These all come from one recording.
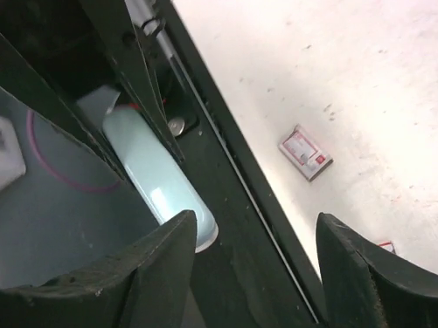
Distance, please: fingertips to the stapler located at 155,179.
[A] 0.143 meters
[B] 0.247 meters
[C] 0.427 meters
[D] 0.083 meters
D
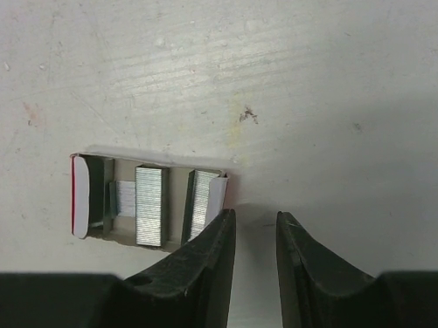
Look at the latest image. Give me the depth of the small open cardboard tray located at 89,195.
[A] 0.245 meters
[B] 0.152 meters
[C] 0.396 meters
B
